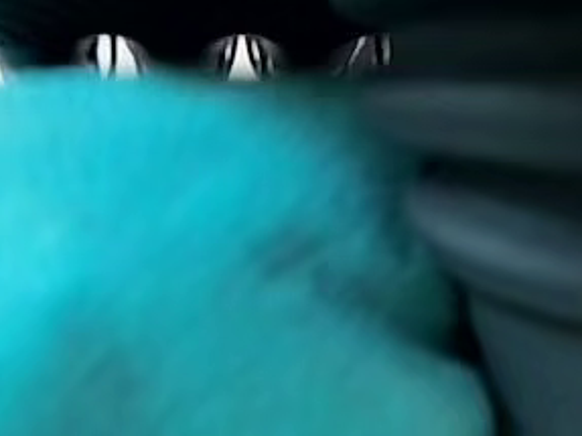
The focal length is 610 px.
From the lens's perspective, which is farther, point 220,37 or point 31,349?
point 220,37

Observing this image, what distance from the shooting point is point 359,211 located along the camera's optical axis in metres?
0.072

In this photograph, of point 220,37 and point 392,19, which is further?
point 220,37

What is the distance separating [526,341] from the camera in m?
0.071

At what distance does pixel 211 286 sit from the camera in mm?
65

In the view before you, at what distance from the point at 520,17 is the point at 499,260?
23 millimetres

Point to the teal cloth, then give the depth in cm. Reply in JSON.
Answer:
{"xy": [19, 422], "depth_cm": 5.6}

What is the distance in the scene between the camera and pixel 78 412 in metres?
0.059

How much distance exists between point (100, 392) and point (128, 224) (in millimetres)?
18

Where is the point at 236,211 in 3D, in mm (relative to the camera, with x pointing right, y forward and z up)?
(-6, 67, 1)

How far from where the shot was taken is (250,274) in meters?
0.068

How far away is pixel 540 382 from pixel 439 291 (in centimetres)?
1.5

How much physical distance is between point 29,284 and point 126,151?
0.017 m

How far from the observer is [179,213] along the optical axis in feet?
0.210

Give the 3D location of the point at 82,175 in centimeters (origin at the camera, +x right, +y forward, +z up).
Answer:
(-2.2, 6.2, 0.4)

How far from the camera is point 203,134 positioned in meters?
0.065

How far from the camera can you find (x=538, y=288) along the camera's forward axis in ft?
0.215
